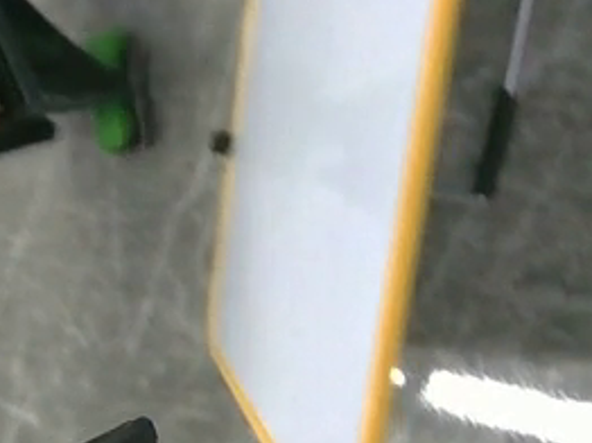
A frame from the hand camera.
the point at <364, 80> distance from the orange-framed white whiteboard seen at <349, 136>	20 millimeters.
